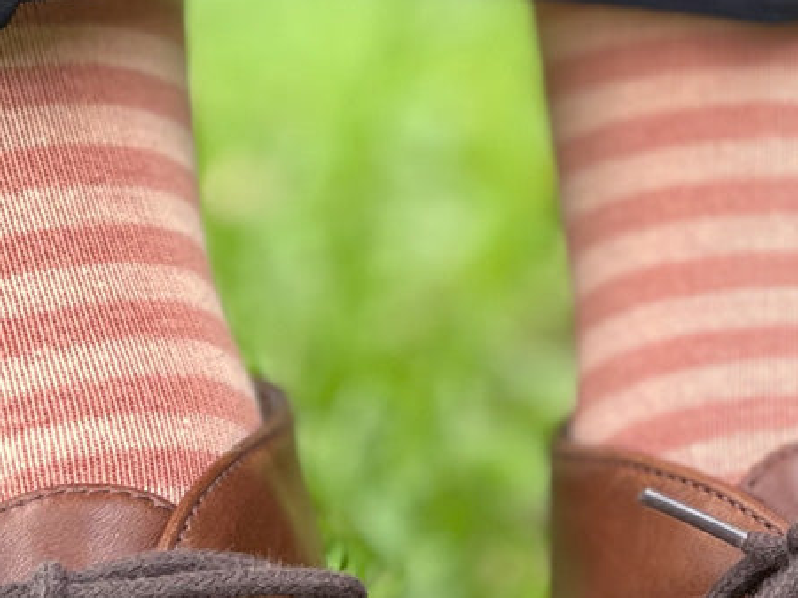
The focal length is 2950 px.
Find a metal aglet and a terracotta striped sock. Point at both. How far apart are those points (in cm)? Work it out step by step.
Metal aglet: pixel (696, 517), depth ≈ 58.1 cm
Terracotta striped sock: pixel (6, 254), depth ≈ 57.5 cm
Difference in the image plane ≈ 14.5 cm
Depth difference = 58.1 - 57.5 = 0.6 cm
Straight-line distance = √(difference in the image plane² + depth difference²) = √(14.5² + 0.6²) = 14.5 cm
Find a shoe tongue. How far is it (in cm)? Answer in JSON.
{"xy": [57, 531], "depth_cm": 55.3}
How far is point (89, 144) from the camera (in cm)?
58.7
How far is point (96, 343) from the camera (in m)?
0.576
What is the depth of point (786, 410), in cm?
61.6
